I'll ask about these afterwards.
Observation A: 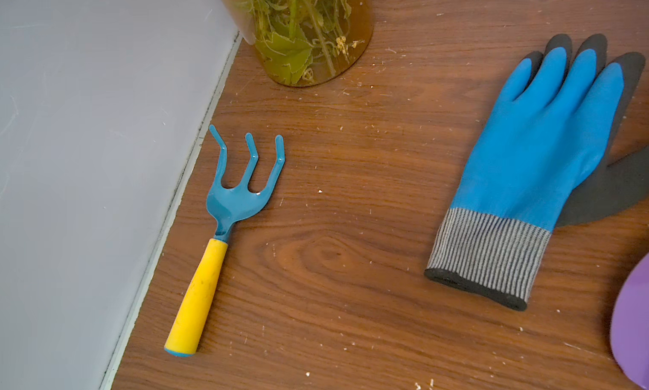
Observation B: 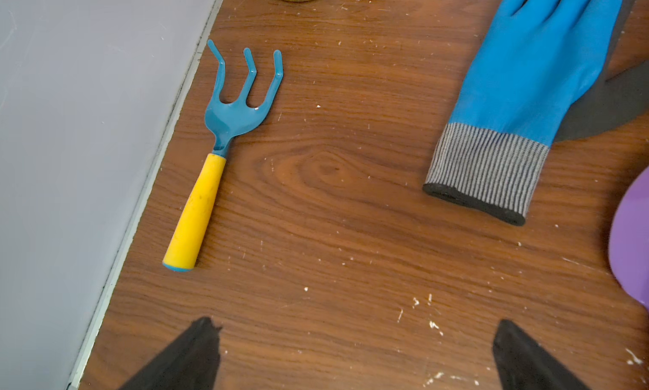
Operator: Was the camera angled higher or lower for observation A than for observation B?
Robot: Higher
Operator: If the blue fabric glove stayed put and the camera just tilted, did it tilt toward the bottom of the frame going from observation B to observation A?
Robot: No
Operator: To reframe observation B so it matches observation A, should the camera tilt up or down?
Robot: Up
